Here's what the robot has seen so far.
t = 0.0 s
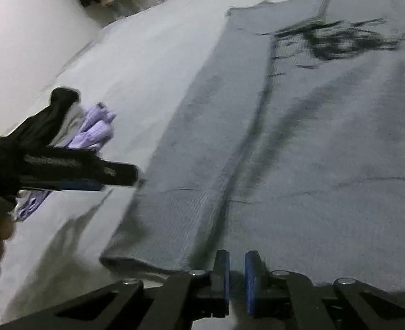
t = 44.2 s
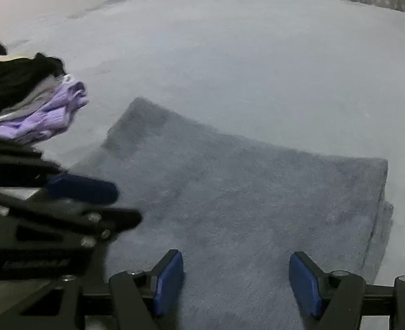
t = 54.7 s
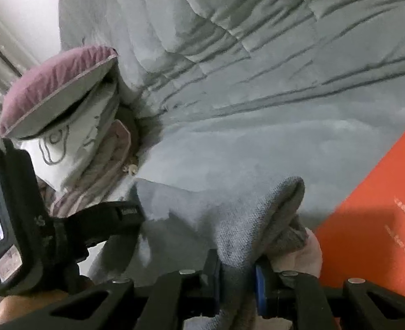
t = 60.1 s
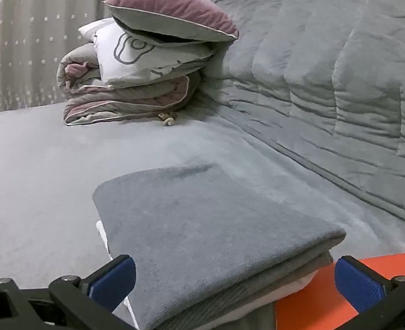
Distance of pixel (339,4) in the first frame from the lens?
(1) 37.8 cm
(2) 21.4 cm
(1)
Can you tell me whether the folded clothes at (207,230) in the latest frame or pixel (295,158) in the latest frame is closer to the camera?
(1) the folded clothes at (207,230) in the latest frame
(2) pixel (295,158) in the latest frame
(1)
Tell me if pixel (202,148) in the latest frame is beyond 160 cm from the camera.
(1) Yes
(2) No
(2)
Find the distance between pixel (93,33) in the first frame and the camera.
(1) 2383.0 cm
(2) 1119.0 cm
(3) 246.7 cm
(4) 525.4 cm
(3)
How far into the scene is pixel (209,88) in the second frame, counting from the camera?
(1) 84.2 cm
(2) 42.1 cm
(2)
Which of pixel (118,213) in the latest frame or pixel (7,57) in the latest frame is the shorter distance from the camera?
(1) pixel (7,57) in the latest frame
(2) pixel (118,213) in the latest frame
(2)
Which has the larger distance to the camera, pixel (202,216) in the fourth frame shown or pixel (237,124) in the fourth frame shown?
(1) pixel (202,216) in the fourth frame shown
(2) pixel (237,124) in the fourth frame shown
(2)
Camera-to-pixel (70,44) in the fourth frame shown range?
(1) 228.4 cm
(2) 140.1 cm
(1)
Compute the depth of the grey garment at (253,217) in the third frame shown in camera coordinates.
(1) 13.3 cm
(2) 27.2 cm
(1)
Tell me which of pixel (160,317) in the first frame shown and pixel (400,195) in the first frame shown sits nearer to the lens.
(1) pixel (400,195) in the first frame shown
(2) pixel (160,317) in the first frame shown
(2)
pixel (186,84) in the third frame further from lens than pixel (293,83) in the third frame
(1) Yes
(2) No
(1)
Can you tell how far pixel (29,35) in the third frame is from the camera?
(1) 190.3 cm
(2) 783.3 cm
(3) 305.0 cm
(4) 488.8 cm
(1)
